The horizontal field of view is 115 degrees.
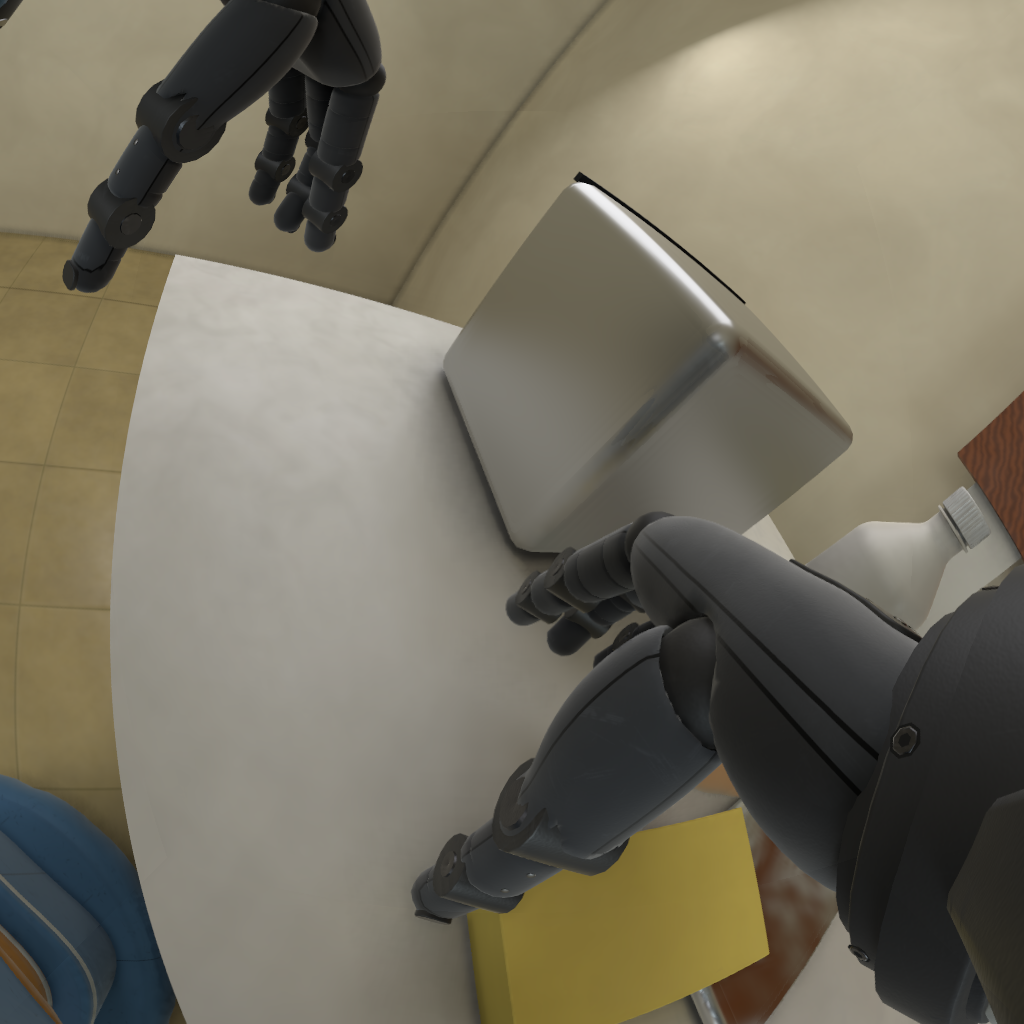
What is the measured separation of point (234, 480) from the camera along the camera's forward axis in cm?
22.0

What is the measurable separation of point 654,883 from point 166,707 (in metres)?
0.198

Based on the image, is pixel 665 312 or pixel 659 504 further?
pixel 659 504

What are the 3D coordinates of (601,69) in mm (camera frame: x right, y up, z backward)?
(304, 1504, -1260)

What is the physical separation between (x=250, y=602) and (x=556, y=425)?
179mm

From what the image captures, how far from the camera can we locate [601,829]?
3.24 inches

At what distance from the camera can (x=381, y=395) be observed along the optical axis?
1.061 ft

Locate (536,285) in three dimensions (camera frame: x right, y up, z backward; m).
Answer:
(0.015, 0.140, -0.296)

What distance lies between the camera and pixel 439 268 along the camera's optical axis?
192.2 centimetres

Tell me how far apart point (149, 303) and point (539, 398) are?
1.807 meters

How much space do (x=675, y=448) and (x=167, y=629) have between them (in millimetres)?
249

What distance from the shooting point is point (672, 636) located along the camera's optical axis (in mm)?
86

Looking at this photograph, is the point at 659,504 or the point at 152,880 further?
the point at 659,504

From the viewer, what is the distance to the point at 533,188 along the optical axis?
1.492 metres

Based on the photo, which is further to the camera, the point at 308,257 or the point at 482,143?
the point at 308,257

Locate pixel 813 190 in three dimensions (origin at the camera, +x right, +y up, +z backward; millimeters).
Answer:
(629, 671, -788)

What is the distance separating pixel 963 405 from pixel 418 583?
2.924ft

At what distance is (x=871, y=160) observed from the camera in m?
0.676

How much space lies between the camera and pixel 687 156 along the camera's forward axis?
1.029 metres

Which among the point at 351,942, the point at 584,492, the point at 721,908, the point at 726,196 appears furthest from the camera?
the point at 726,196

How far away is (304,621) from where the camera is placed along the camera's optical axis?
7.94 inches

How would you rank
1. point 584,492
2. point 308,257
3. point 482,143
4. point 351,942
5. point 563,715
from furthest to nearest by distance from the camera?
point 308,257, point 482,143, point 584,492, point 351,942, point 563,715

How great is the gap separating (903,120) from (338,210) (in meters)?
1.173
